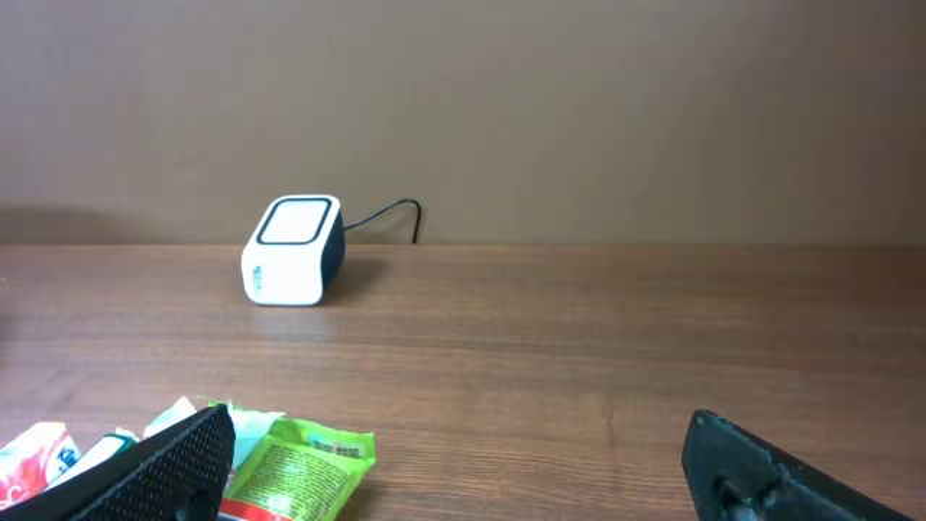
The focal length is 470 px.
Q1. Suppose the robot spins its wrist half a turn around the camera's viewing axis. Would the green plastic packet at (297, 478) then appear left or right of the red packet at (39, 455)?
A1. left

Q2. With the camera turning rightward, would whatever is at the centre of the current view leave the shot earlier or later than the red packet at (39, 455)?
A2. later

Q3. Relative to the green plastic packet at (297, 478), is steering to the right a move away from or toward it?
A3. away from

